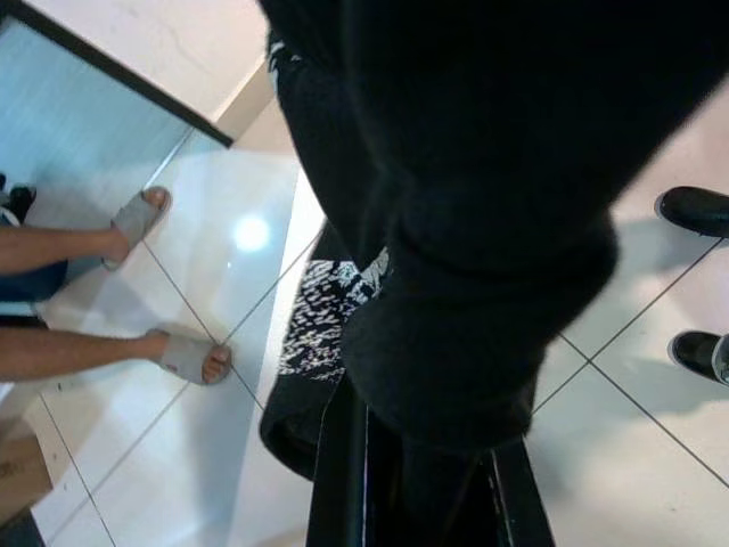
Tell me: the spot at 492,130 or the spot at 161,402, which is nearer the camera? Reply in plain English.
The spot at 492,130 is nearer.
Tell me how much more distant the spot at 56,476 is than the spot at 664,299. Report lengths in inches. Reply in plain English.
Roughly 18.9 inches farther from the camera.
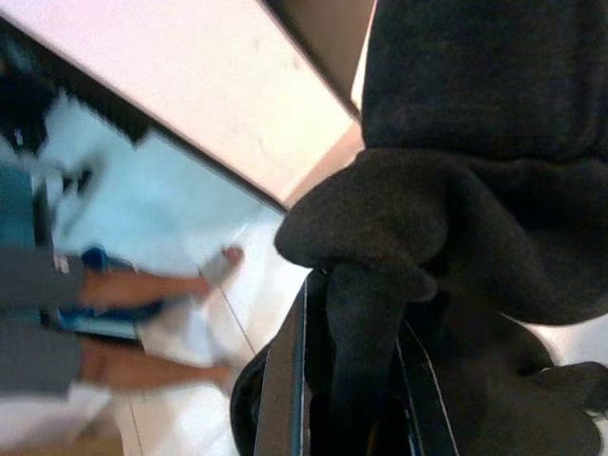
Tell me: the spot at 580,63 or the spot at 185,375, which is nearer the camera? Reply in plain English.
The spot at 580,63 is nearer.
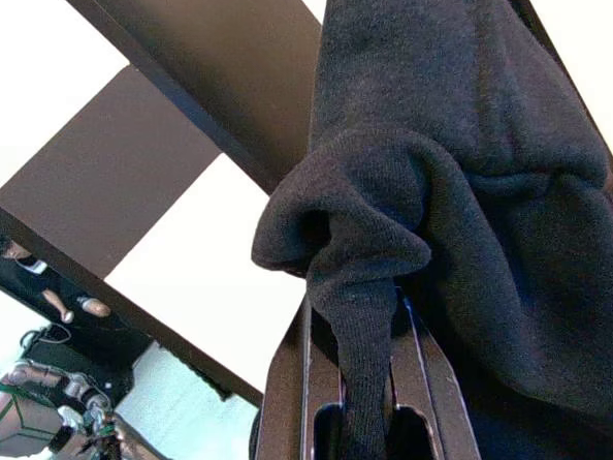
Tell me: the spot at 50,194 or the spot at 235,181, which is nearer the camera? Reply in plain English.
The spot at 50,194 is nearer.
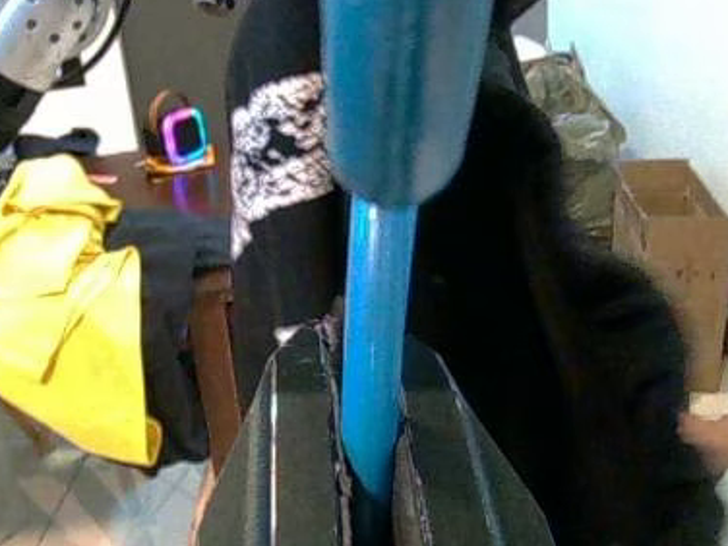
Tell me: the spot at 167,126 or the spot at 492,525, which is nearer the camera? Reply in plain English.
The spot at 492,525 is nearer.
